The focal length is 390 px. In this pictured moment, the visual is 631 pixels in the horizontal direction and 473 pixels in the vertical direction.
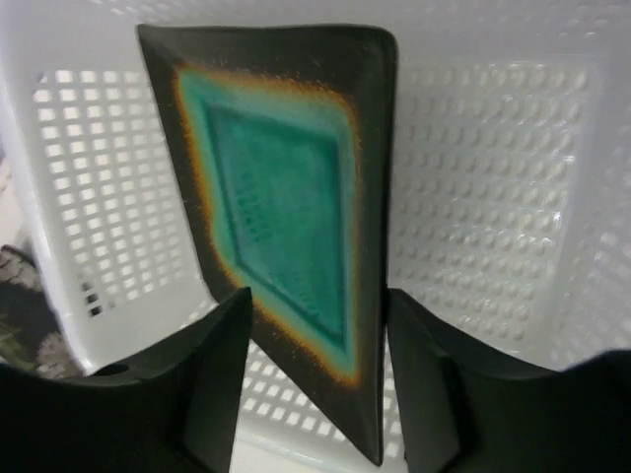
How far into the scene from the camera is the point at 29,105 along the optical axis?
0.226 m

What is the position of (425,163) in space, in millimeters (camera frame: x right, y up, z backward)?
(65, 47, -238)

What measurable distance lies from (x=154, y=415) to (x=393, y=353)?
8.5 centimetres

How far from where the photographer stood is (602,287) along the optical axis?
229 millimetres

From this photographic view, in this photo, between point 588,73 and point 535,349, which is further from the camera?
point 535,349

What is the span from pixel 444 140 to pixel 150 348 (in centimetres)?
19.8

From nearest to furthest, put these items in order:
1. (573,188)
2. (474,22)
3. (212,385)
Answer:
(212,385) < (474,22) < (573,188)

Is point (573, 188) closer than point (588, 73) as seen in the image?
No

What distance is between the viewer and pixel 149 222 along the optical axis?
295 millimetres

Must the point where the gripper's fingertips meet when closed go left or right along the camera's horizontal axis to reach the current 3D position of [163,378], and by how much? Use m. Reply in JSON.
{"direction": "left", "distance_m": 0.026}

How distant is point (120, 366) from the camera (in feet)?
0.260

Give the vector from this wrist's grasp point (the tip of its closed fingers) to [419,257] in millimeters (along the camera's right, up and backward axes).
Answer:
(69, 11, -115)

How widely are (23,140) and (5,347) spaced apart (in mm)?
392

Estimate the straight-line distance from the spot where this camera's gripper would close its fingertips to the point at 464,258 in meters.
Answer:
0.142

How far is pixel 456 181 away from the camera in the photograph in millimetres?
237

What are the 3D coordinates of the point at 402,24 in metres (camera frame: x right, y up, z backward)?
(0.042, 0.110, -0.196)

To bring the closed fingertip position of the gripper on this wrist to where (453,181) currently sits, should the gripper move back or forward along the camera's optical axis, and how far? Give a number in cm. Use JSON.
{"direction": "forward", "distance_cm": 8.9}

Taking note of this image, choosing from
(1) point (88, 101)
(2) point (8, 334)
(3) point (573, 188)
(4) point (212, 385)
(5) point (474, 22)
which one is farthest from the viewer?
(2) point (8, 334)

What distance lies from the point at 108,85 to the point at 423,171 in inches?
8.33

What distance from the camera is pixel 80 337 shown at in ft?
0.901

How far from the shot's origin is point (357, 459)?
0.733 feet

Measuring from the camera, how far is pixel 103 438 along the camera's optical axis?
0.053 meters

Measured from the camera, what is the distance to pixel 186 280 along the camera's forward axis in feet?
1.071

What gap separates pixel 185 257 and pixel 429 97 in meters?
0.223

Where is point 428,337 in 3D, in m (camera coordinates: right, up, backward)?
(0.026, -0.024, -0.094)

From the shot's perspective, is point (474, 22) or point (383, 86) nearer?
point (383, 86)

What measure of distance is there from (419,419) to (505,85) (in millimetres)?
188
